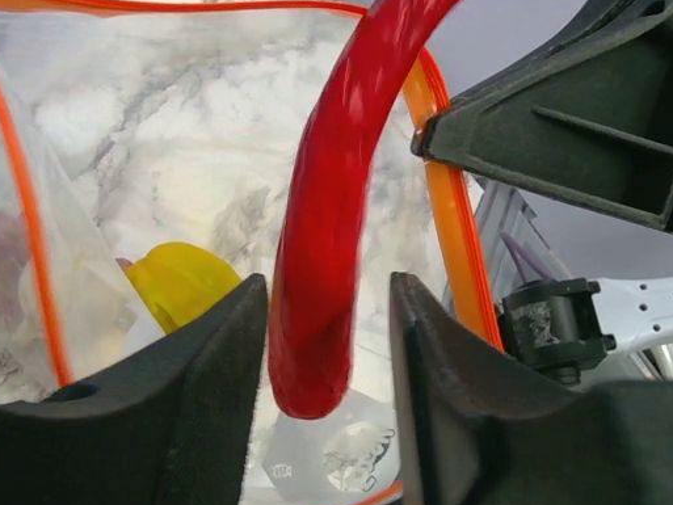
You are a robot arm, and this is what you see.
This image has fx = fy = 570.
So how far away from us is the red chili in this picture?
14.4 cm.
